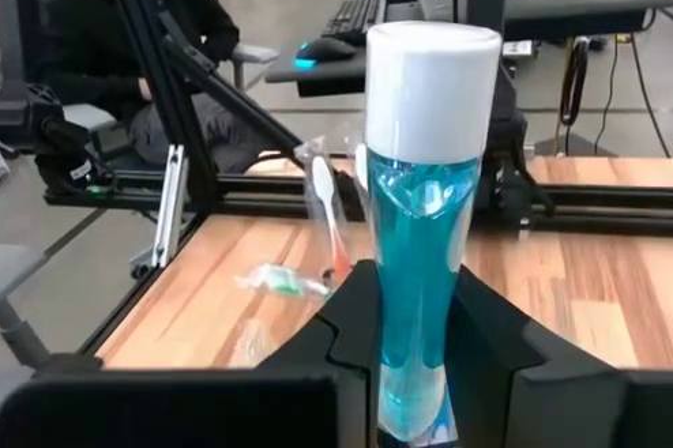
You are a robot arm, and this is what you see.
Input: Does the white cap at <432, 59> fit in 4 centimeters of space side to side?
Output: Yep.
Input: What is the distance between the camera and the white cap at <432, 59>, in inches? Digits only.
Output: 2.6
